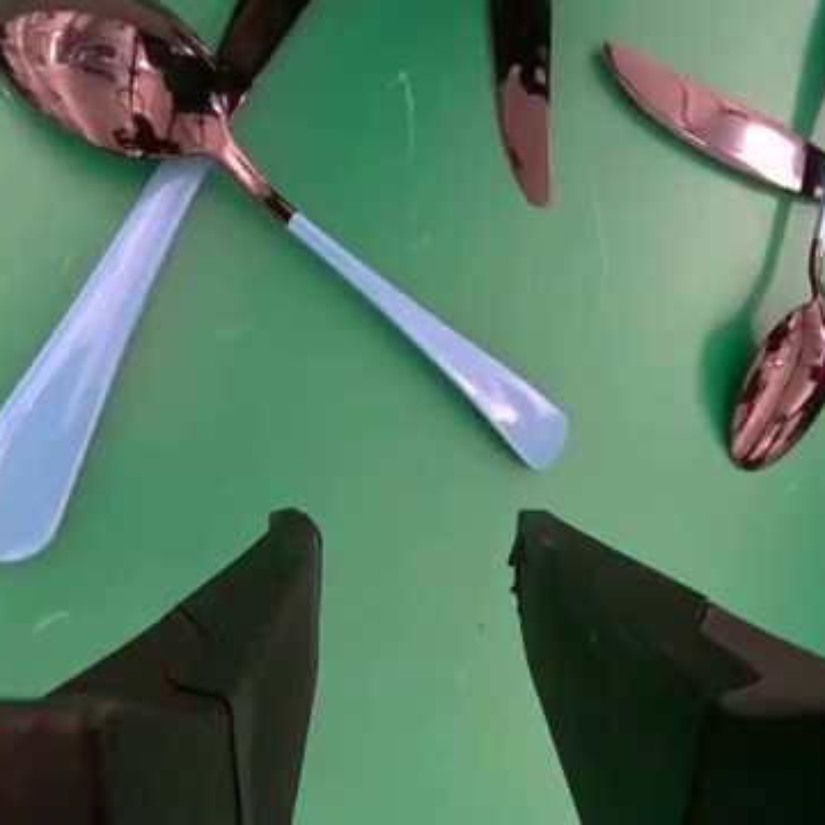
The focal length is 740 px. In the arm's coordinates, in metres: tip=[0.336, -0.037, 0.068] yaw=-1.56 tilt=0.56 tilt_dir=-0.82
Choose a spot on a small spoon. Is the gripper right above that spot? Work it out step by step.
Small spoon: at (791, 376)
Going straight down, the gripper lands at: (270, 508)
Error right in the image ≈ 0.160 m
Error up in the image ≈ 0.033 m
Image right, in the arm's axes = (cos(yaw), sin(yaw)) = (cos(-1.56), sin(-1.56)) = (0.011, -1.000)
Image up, in the arm's axes = (-sin(yaw), cos(yaw)) = (1.000, 0.011)
Move = error right × image right + error up × image up = 0.160 × (0.011, -1.000) + 0.033 × (1.000, 0.011) = (0.035, -0.160) m
Target = tip + move = (0.336, -0.037) + (0.035, -0.160) = (0.371, -0.197) m
Distance to move = √(0.035² + (-0.160)²) = 0.164 m
Lined up (within 0.02 m)? 0.164 ≥ 0.02, so no
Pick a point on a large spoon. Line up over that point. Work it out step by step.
Large spoon: at (106, 67)
Going straight down, the gripper lands at: (270, 508)
Error right in the image ≈ -0.038 m
Error up in the image ≈ 0.091 m
Image right, in the arm's axes = (cos(yaw), sin(yaw)) = (cos(-1.56), sin(-1.56)) = (0.011, -1.000)
Image up, in the arm's axes = (-sin(yaw), cos(yaw)) = (1.000, 0.011)
Move = error right × image right + error up × image up = -0.038 × (0.011, -1.000) + 0.091 × (1.000, 0.011) = (0.091, 0.039) m
Target = tip + move = (0.336, -0.037) + (0.091, 0.039) = (0.427, 0.002) m
Distance to move = √(0.091² + 0.039²) = 0.099 m
Lined up before moving (within 0.02 m)? 0.099 ≥ 0.02, so no
